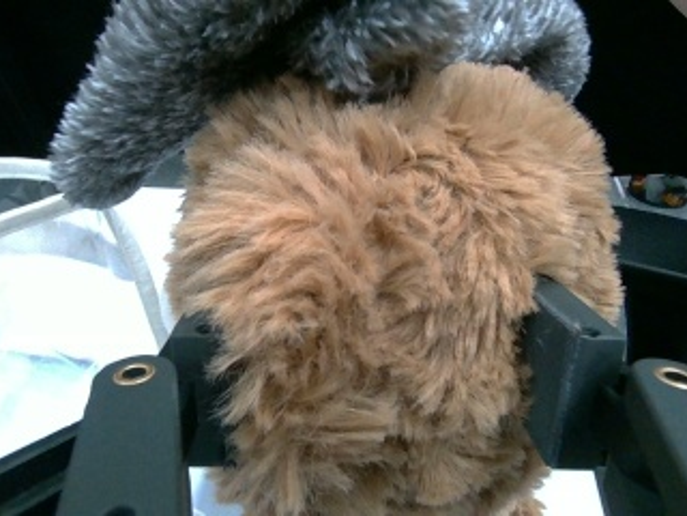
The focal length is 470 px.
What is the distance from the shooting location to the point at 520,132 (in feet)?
0.347

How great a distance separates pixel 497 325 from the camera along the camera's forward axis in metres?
0.083

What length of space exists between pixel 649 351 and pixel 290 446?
19.10 inches

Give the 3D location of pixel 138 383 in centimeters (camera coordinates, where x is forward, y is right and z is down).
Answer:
(6.8, -3.0, 1.9)

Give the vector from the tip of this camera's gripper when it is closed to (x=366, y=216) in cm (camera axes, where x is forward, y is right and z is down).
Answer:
(-3.6, -0.3, -1.4)

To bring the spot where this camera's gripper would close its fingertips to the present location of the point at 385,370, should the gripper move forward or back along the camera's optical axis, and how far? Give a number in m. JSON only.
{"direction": "back", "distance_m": 0.036}

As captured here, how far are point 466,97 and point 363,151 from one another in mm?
22

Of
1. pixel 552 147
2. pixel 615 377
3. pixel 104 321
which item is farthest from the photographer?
pixel 104 321

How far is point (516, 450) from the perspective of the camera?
3.45 inches

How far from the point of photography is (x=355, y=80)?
0.105m

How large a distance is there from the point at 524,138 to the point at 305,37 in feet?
0.190

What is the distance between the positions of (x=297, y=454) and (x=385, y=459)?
1.6 cm

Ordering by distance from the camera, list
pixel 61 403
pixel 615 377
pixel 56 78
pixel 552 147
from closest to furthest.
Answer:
pixel 615 377
pixel 552 147
pixel 61 403
pixel 56 78

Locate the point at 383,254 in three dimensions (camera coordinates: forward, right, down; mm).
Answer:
(78, 7, -1)

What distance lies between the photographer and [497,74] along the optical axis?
10.4 centimetres

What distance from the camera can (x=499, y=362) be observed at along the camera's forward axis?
82 mm

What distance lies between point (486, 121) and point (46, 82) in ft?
5.803

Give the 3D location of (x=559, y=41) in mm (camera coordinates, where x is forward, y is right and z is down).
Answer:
(129, 59, -59)

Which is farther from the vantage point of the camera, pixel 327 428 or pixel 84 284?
pixel 84 284

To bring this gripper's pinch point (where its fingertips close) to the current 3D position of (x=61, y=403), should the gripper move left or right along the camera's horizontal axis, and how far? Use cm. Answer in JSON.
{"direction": "left", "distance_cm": 21.9}

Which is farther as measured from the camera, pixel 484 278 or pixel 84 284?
pixel 84 284

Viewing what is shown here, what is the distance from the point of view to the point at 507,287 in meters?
0.081

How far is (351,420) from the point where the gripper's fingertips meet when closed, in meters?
0.041

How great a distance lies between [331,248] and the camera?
2.97 inches

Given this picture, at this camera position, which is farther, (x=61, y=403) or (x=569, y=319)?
(x=61, y=403)

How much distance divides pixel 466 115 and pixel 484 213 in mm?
21

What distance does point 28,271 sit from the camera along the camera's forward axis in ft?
1.456
